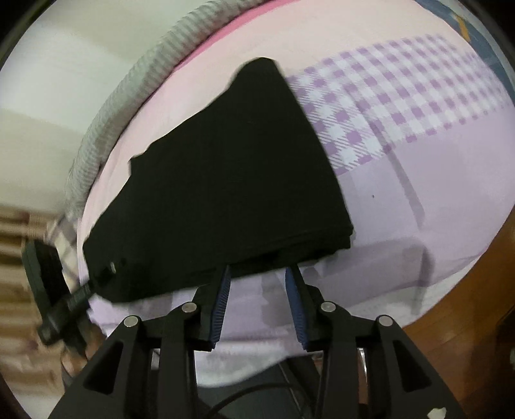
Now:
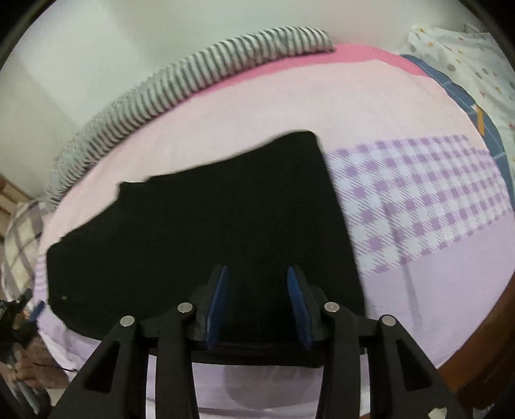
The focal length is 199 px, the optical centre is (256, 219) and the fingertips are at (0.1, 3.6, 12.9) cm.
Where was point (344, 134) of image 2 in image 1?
[309, 55]
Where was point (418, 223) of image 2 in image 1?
[397, 113]
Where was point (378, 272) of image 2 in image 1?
[361, 163]
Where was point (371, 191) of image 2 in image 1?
[342, 94]
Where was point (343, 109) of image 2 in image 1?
[306, 35]
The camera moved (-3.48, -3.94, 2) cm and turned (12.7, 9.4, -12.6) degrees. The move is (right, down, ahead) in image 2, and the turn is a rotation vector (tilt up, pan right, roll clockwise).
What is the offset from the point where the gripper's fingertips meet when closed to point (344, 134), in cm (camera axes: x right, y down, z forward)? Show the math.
In image 1: (309, 55)
Lens distortion: too large to triangulate
Estimated depth ≈ 20.1 cm
Right of the camera ≈ 10.3 cm
Down from the camera ≈ -9.9 cm
From the fingertips = (right, down, depth) - fingertips = (10.3, -9.9, 20.1) - (0.1, 3.6, 12.9) = (10.2, -13.5, 7.2) cm
Between the fingers? no
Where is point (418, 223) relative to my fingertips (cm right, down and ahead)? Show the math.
In image 1: (397, 113)
Lens distortion: noticeable, but triangulation still works here
Without the rotation = (397, 113) rotated by (-12.7, -9.4, 12.6) degrees = (357, 195)
Parallax in x = 357 - 418 = -61 px
Pixels from centre = 357 - 256 = 101 px
Depth = (focal length · move right - pixels from centre · move ahead) / parallax = (199 · (-3.48) - 101 · 2) / (-61) = (-692.52 - 202) / (-61) = -894.52 / (-61) = 14.7 cm
Right of the camera ≈ 16.0 cm
Down from the camera ≈ 0.4 cm
From the fingertips = (right, down, depth) - fingertips = (16.0, 0.4, 14.7) - (0.1, 3.6, 12.9) = (15.9, -3.2, 1.8) cm
Between the fingers? no
